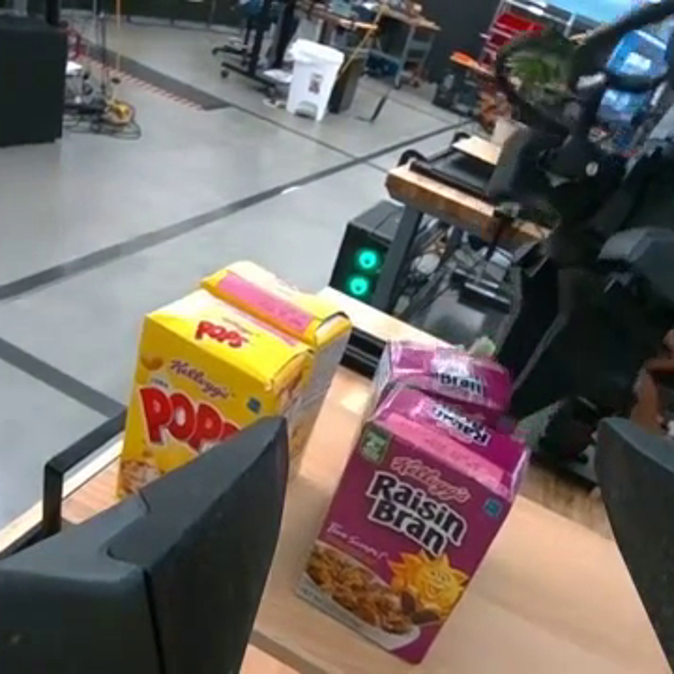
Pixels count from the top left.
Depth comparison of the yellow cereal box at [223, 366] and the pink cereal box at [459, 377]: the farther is the pink cereal box.
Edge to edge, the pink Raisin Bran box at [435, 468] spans 0.071 m.
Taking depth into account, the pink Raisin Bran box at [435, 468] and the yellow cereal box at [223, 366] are 0.103 m apart.
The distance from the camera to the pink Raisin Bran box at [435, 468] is 0.258 m.
